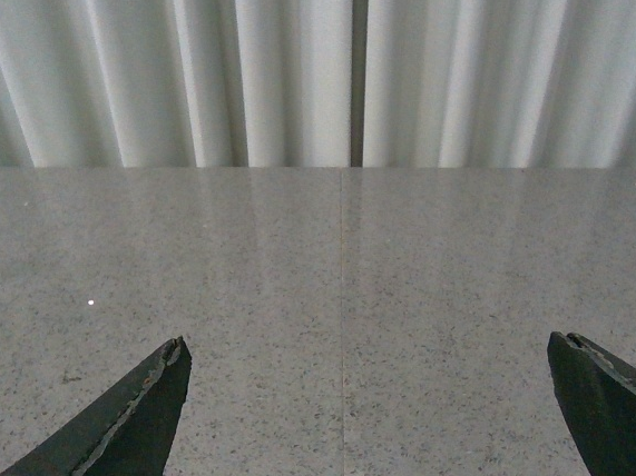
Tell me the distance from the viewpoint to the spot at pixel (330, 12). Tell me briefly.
Around 600 millimetres.
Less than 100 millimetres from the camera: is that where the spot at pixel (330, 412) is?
no
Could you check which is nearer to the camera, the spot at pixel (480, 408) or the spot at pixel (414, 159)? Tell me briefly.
Looks like the spot at pixel (480, 408).
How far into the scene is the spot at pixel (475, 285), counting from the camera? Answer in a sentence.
I'd estimate 414 millimetres.
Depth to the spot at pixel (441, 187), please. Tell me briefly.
Close to 622 millimetres.
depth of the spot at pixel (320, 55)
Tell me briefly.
Close to 631 millimetres.
